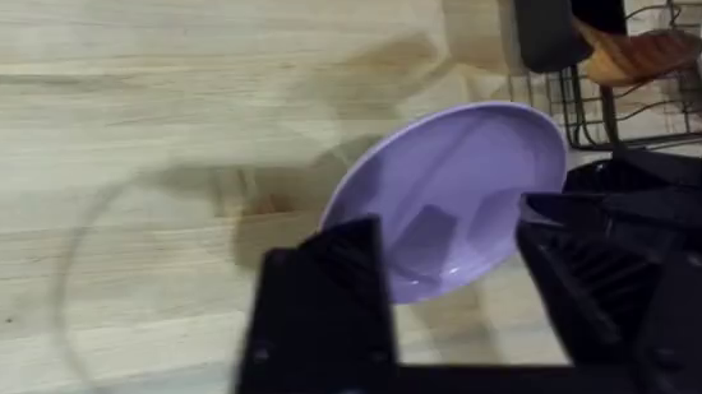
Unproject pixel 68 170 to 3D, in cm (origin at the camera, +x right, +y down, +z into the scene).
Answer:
(-25.4, -2.4, 41.3)

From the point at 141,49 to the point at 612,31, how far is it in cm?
44.0

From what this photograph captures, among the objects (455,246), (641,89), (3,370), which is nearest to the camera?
(455,246)

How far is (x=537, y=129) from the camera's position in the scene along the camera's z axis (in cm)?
28.7

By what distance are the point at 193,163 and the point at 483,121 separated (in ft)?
0.93

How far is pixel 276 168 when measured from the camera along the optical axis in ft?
1.52

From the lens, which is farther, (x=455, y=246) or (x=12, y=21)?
(x=12, y=21)

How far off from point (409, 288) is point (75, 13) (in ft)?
1.26

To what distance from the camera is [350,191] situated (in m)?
0.27

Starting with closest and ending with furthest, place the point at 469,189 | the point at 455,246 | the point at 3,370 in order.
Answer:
the point at 469,189 < the point at 455,246 < the point at 3,370

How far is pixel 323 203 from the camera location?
47.6 cm

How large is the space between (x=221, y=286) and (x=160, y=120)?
6.61 inches

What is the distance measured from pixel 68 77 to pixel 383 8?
1.044 ft

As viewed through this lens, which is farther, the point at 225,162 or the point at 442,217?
the point at 225,162

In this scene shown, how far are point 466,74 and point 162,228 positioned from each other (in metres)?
0.36

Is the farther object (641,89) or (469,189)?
(641,89)

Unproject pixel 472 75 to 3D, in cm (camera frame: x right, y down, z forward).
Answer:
(13.8, -13.7, 53.0)

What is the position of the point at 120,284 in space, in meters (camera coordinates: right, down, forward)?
(-0.210, 0.080, 0.420)

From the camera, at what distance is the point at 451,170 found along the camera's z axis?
0.985 ft

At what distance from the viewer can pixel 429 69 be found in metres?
0.52

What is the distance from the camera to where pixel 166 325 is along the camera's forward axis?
42.9cm

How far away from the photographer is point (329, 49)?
486 mm

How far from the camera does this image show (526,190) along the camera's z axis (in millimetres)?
326
